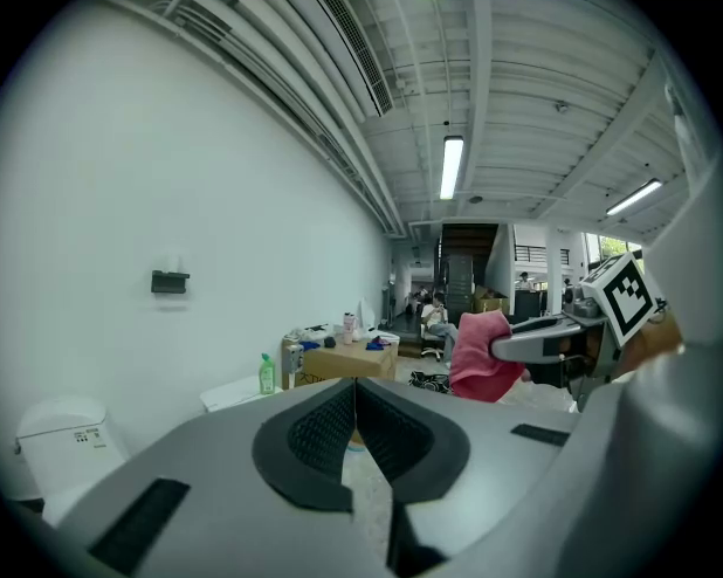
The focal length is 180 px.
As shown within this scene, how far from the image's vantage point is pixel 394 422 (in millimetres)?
71

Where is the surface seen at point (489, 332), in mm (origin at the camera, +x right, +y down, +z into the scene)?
(155, 52, 185)

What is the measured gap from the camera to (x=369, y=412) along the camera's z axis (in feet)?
0.295

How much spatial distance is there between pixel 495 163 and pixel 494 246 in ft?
7.411

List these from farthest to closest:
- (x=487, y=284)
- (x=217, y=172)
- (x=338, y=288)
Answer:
(x=487, y=284) → (x=338, y=288) → (x=217, y=172)

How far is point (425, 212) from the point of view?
3.150 metres

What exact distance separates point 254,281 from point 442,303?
2958 mm

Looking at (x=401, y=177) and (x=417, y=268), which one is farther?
(x=417, y=268)

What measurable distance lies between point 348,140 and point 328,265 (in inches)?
50.96

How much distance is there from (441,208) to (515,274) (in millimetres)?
1887

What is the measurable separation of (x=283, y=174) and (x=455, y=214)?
9.881 ft

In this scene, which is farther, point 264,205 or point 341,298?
point 341,298

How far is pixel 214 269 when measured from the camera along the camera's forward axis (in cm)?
76.9

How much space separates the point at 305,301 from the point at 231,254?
0.766 metres

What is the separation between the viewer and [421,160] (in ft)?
6.483

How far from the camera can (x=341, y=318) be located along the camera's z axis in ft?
6.912

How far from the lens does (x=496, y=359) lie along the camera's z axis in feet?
0.589

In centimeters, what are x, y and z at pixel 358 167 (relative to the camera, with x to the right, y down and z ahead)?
(-2.2, -134.7, 175.0)

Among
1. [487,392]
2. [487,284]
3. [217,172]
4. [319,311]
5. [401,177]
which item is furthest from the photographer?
[487,284]

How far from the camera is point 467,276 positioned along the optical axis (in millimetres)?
3079

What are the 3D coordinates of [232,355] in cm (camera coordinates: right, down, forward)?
(-76.0, 39.0, 85.9)

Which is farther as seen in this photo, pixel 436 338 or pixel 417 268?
pixel 417 268

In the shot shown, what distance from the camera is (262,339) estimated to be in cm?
108.1
